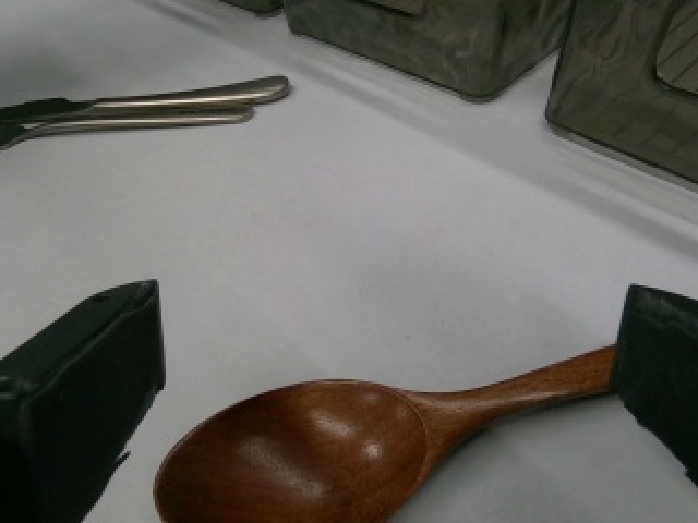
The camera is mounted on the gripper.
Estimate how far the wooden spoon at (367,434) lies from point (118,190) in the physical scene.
I get 16.2 centimetres.
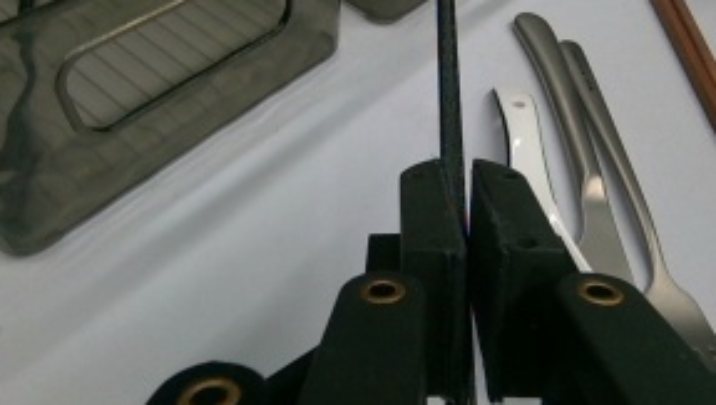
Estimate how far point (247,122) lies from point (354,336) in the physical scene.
I get 16.5 centimetres.
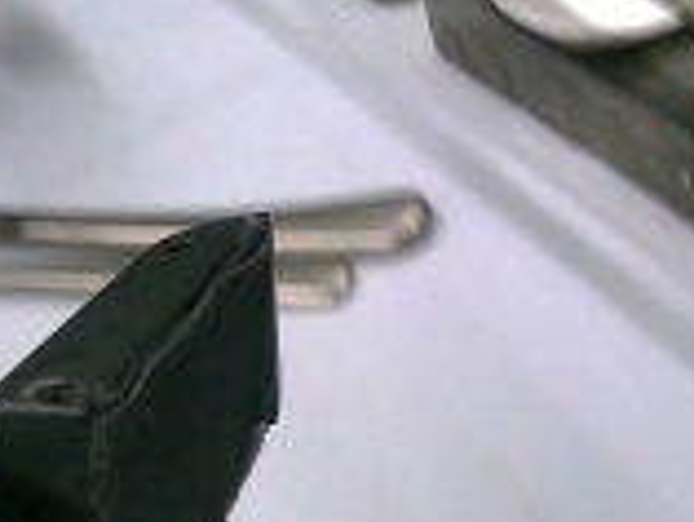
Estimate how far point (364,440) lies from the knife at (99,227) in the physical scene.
I get 9.8 centimetres.
